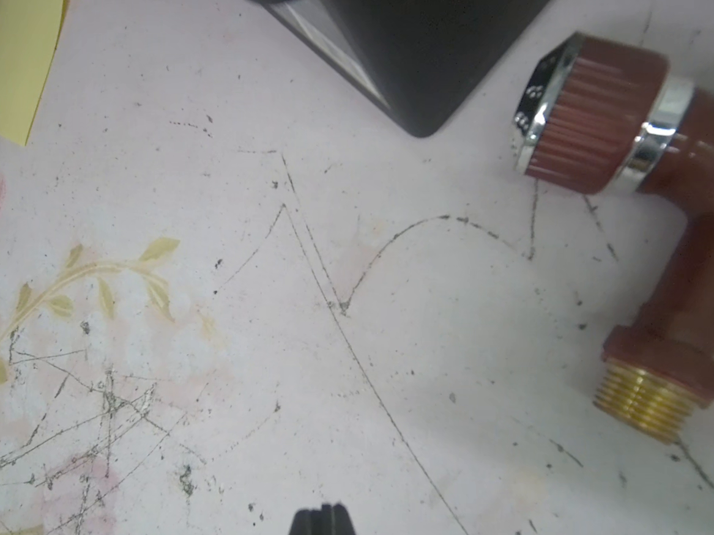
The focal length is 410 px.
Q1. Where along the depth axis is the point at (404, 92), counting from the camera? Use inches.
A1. Somewhere near 5.3 in.

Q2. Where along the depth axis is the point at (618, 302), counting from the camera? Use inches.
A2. Somewhere near 5.5 in.

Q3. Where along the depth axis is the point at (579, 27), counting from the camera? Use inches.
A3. Somewhere near 6.2 in.

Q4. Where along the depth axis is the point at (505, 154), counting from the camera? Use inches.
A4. Somewhere near 6.3 in.

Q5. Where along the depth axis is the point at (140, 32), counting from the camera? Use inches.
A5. Somewhere near 9.9 in.

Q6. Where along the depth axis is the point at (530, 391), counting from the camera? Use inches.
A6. Somewhere near 5.7 in.

